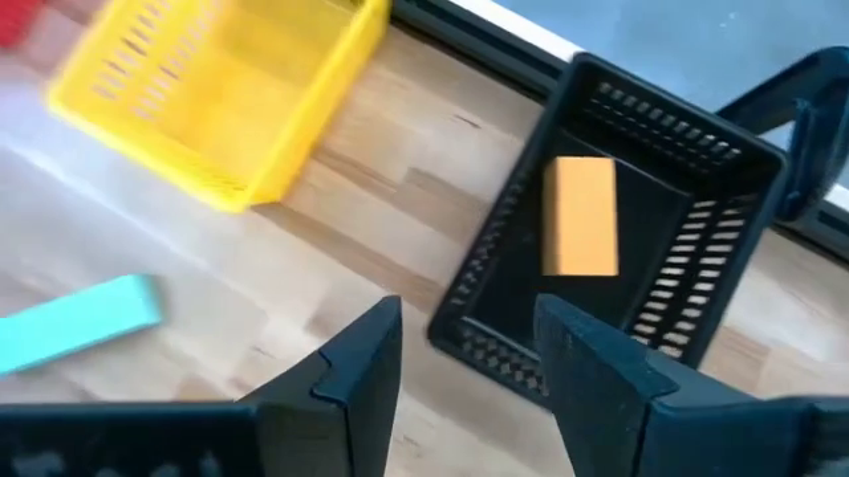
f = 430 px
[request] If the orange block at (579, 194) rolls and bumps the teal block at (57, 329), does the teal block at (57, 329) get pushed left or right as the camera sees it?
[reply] left
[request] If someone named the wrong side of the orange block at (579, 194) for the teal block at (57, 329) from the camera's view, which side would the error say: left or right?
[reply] right
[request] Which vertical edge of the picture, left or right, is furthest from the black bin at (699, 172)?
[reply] left
